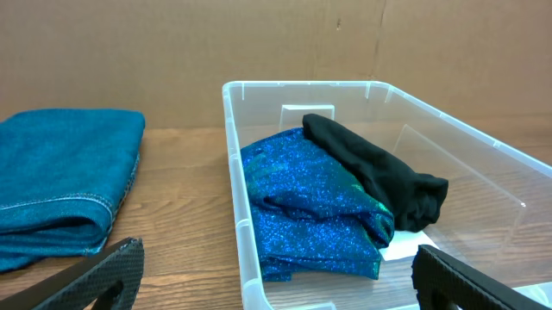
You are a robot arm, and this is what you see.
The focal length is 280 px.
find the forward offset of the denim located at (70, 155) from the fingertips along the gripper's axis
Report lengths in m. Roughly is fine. 0.26 m
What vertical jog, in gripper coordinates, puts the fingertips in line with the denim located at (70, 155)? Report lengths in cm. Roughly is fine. 9 cm down
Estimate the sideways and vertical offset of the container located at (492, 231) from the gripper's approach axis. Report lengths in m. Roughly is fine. 0.24 m to the right, 0.14 m down
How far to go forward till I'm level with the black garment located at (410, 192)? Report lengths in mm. 185 mm
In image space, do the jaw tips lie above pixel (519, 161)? no
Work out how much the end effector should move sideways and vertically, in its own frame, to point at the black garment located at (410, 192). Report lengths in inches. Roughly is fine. 6 in to the right, 4 in down
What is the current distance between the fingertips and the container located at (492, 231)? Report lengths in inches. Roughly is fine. 13 in
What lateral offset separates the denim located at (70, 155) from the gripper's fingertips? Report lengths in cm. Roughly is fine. 28 cm to the left
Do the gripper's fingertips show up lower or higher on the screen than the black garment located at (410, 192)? lower
